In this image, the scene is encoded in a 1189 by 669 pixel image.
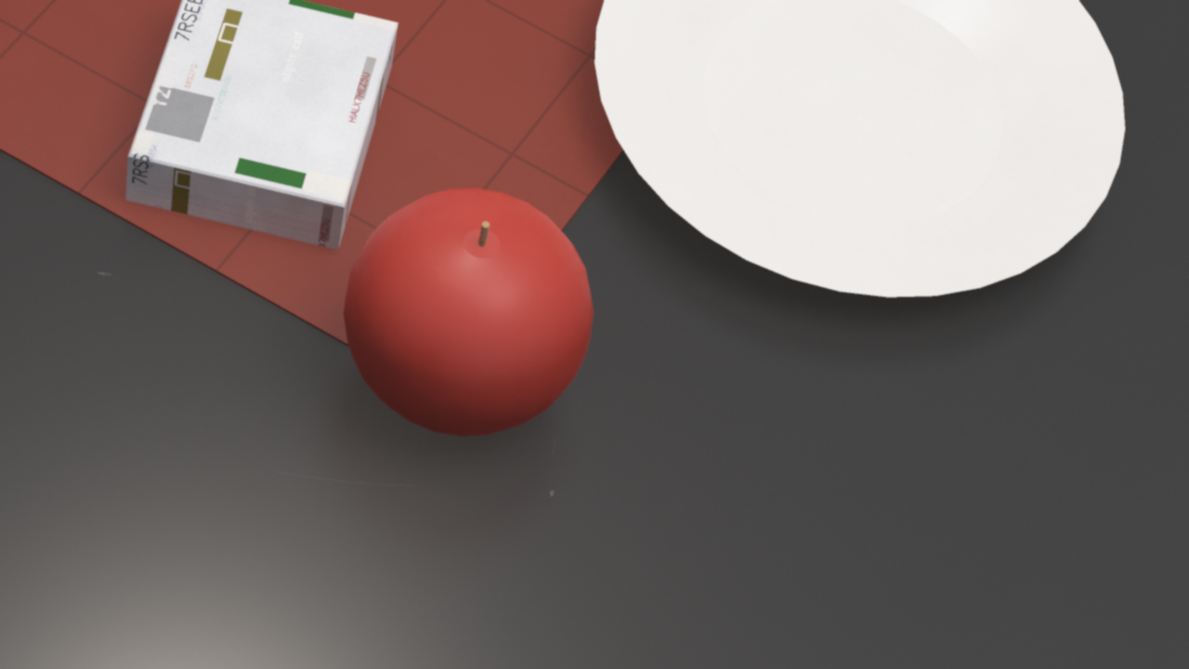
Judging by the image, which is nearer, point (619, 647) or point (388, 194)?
point (619, 647)

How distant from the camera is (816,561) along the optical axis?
3.723ft

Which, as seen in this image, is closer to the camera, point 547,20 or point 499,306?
point 499,306

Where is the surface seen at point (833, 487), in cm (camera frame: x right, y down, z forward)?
(8.1, 5.1, 115.3)

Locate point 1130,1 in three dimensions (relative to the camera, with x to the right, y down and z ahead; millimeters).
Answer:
(204, -127, 1303)

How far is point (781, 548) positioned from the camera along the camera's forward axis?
113.6 centimetres

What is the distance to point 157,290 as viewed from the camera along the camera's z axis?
3.805ft

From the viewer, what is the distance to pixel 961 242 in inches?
47.48

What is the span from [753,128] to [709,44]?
0.040m

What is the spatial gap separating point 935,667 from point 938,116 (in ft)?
0.753

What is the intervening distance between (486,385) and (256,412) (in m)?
0.090

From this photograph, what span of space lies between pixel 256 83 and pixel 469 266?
0.137 m

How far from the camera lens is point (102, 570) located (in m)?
1.093

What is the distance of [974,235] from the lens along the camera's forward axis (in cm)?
120.9

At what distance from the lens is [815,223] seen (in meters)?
1.208

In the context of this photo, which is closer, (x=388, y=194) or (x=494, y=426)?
(x=494, y=426)

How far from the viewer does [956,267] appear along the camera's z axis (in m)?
1.194
